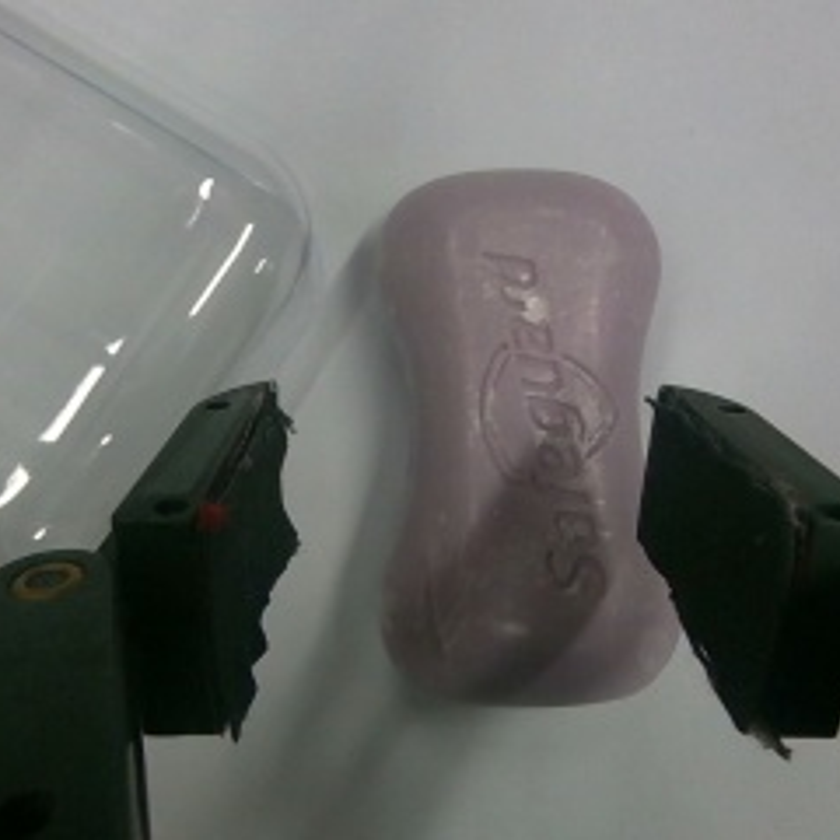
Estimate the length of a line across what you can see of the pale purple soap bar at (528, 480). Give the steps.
True size ≈ 8.8 cm
Opposite edges: (525, 172), (531, 701)
Size in pixels = √((531 − 525)² + (701 − 172)²) = 529 px
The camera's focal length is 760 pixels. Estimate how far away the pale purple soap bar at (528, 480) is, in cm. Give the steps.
Distance from the camera = focal length × true size / size in pixels = 760 × 8.8 / 529 = 12.6 cm
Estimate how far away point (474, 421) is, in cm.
12.1
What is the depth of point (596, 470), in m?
0.119
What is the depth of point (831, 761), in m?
0.142
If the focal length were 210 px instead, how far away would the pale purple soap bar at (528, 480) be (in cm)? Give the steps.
Distance from the camera = focal length × true size / size in pixels = 210 × 8.8 / 529 = 3.5 cm
